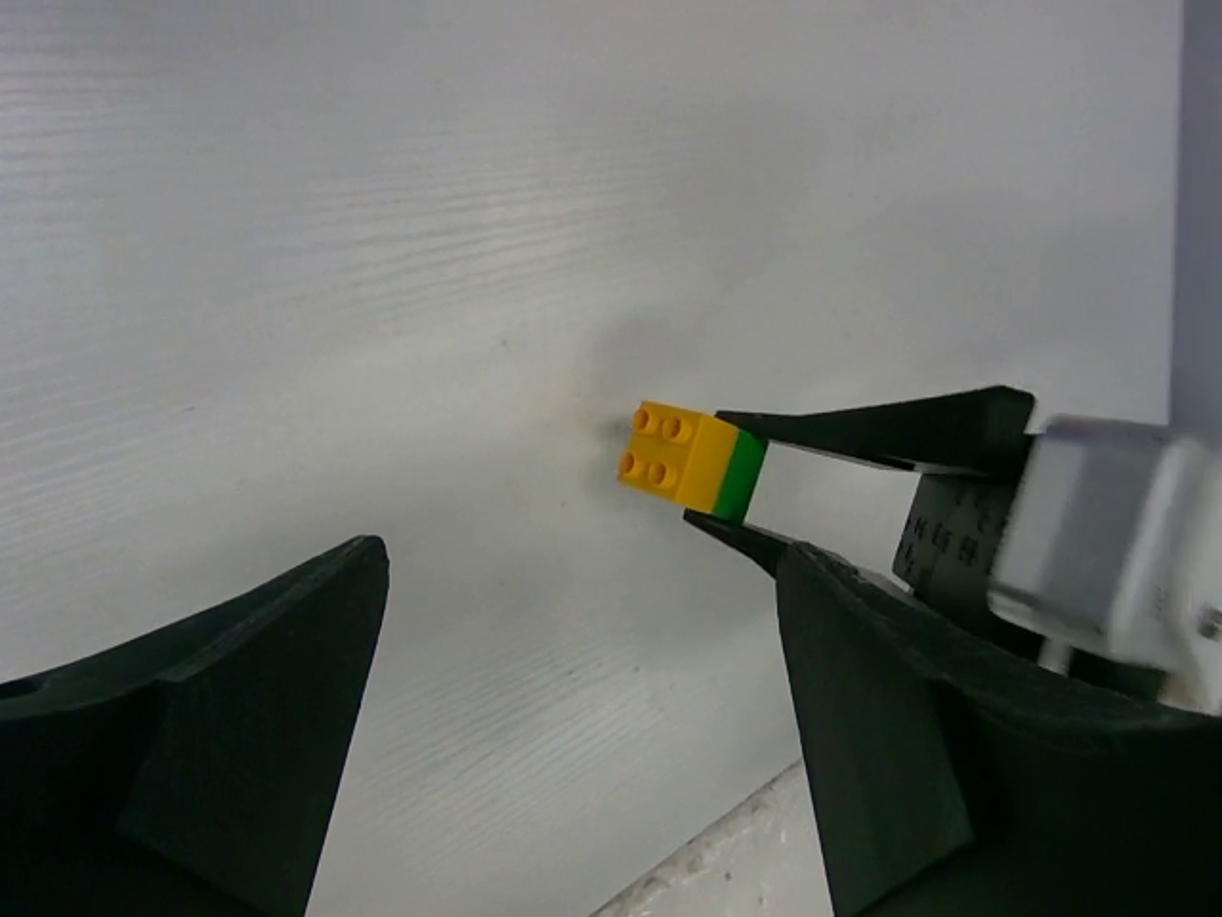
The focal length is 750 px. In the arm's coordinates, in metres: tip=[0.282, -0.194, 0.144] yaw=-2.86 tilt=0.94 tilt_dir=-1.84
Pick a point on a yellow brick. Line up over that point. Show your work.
Yellow brick: pixel (676, 459)
Going straight down, the gripper lands at: (371, 480)
Gap right in the image ~ 0.086 m
Gap up in the image ~ 0.007 m
Image right, in the arm's axes = (cos(yaw), sin(yaw)) = (cos(-2.86), sin(-2.86)) = (-0.961, -0.278)
Image up, in the arm's axes = (-sin(yaw), cos(yaw)) = (0.278, -0.961)
Move = gap right * image right + gap up * image up = 0.086 * (-0.961, -0.278) + 0.007 * (0.278, -0.961) = (-0.081, -0.031) m
Goal = tip + move = (0.282, -0.194) + (-0.081, -0.031) = (0.201, -0.225) m
Distance to move = sqrt((-0.081)**2 + (-0.031)**2) = 0.087 m
Lined up before moving (within 0.02 m)? 0.087 >= 0.02, so no
